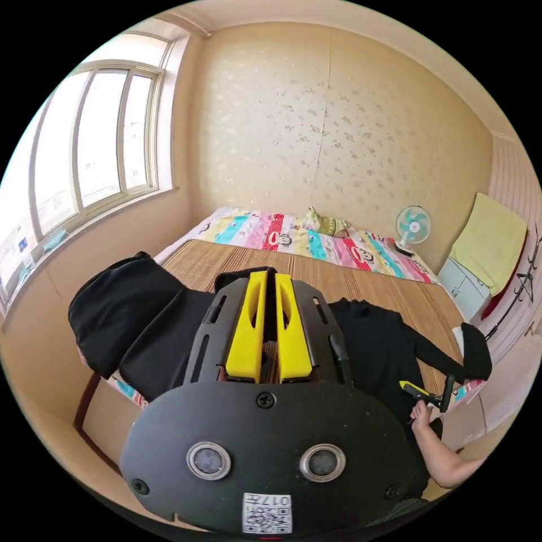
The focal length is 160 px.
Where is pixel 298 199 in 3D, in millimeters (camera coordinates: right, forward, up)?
(309, 1707, 897)

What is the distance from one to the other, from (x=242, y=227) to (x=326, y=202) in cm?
101.9

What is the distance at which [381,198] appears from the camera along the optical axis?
153.0 centimetres

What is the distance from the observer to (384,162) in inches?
49.71

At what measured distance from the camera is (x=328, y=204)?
1.694m

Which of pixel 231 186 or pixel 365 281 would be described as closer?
pixel 365 281

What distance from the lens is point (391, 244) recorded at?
1.640 meters

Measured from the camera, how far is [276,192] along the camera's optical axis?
1.689m

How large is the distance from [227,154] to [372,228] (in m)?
1.986

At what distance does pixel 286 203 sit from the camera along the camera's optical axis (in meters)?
1.754

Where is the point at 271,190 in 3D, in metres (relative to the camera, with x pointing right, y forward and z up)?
(-0.004, 1.675, 0.992)

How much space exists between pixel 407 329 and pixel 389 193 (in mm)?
1663

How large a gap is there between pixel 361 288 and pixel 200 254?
1.133 meters

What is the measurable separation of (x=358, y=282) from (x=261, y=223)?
107.8 centimetres

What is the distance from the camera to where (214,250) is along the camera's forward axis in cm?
112.2

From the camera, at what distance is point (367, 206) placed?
5.345 ft

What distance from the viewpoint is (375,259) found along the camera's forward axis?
4.323 feet

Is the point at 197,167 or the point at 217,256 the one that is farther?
the point at 197,167

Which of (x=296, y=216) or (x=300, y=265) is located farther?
(x=296, y=216)

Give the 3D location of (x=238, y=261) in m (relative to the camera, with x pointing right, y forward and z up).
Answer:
(-0.227, 1.059, 0.109)

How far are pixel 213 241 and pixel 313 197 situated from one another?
1.223 meters
